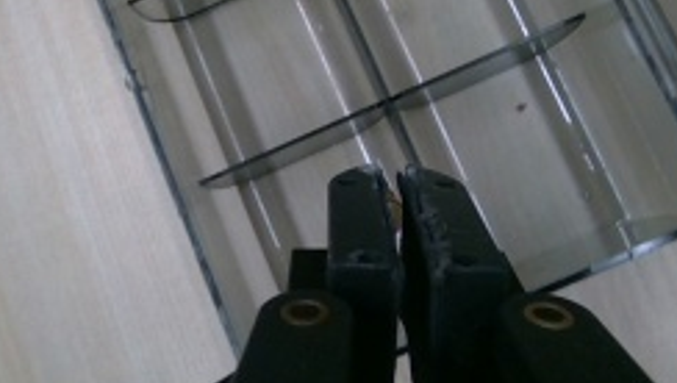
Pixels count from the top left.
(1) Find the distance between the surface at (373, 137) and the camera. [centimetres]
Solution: 19.4 cm from the camera.
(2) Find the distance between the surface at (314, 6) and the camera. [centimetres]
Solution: 19.7 cm from the camera.
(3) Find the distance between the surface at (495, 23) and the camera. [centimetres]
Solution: 19.2 cm from the camera.
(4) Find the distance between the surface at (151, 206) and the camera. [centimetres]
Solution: 19.9 cm from the camera.
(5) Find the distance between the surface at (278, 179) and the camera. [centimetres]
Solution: 19.5 cm from the camera.
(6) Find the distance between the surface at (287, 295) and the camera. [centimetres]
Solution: 7.4 cm from the camera.
